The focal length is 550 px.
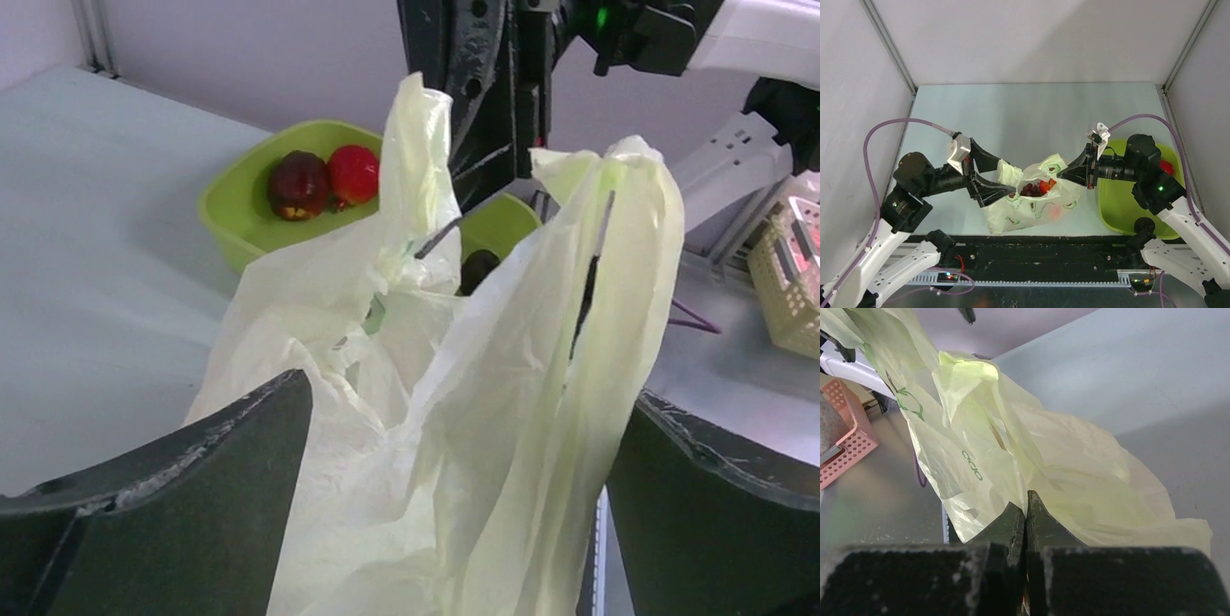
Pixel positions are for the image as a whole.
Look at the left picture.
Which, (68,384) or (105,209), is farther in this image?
(105,209)

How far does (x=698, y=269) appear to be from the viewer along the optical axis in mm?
810

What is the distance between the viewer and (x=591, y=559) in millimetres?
483

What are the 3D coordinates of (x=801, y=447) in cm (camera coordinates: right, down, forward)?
(46.3, 16.5, 61.1)

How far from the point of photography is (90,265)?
61.3 centimetres

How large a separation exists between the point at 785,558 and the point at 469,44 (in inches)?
9.41

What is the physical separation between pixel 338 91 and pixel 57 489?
0.846 metres

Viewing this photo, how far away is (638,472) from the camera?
105 millimetres

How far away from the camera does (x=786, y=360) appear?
2.318ft

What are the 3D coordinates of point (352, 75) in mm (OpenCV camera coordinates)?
(-84, -343, 820)

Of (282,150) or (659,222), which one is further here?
(282,150)

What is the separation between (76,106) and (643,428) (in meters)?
0.907

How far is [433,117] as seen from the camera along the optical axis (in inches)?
7.96

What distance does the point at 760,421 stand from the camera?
62.6cm

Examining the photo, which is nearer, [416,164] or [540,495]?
[540,495]

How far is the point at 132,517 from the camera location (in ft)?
0.227

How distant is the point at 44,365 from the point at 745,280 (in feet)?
2.972

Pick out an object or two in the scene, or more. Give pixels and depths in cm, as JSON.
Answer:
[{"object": "lime-green tray", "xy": [240, 211], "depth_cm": 66.6}, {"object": "maroon fruit", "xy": [297, 184], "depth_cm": 66.8}, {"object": "red fruit", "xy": [353, 173], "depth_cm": 70.3}]
